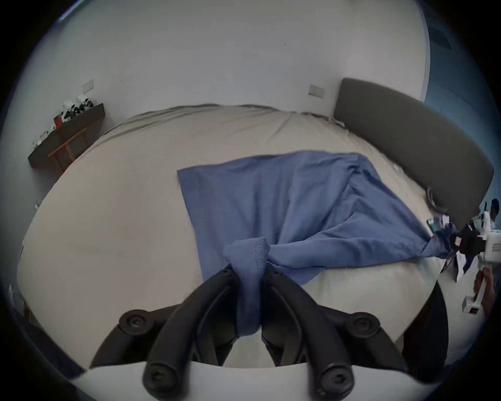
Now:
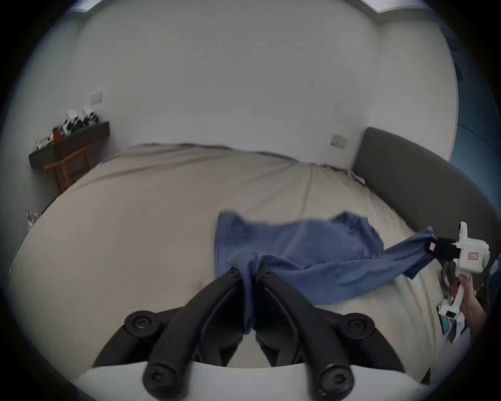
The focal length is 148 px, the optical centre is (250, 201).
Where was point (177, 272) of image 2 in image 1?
[184, 160]
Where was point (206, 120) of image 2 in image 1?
[193, 84]
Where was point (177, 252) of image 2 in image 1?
[183, 152]
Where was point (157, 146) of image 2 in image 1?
[152, 113]
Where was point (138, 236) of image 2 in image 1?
[152, 152]
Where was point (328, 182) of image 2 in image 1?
[306, 121]
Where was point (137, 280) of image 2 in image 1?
[154, 170]
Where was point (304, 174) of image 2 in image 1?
[283, 116]
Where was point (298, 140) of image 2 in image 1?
[278, 92]
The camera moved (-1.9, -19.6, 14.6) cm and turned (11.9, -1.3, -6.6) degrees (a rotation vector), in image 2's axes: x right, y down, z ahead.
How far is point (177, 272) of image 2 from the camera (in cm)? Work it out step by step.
Match in image 1: (184, 160)
Lens distortion: too large to triangulate
Estimated depth ≈ 25.4 cm
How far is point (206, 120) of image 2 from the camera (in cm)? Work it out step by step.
Match in image 1: (193, 84)
Lens distortion: too large to triangulate
Estimated depth ≈ 93.2 cm
